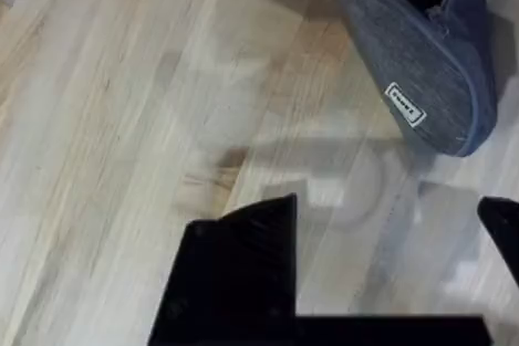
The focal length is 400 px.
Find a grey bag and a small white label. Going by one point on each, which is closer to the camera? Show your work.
Grey bag: at (417, 21), depth ≈ 27.2 cm
Small white label: at (415, 115), depth ≈ 31.7 cm
Depths: 27.2 < 31.7
Closer: grey bag
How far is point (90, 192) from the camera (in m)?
0.37
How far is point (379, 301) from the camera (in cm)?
35.3
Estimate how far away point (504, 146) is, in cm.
34.8
